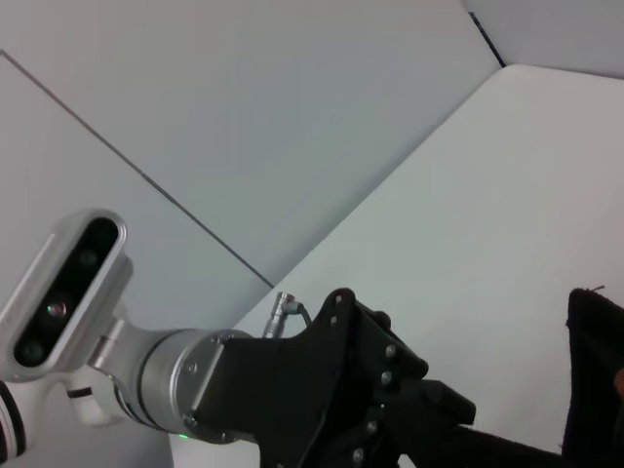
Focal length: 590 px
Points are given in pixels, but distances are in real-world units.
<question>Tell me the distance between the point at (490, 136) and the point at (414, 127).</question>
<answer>12.4 centimeters</answer>
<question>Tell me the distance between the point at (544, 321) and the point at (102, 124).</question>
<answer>47.5 centimeters</answer>
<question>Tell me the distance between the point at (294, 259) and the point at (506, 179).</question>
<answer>29.6 centimeters</answer>
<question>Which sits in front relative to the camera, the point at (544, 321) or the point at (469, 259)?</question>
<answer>the point at (544, 321)</answer>
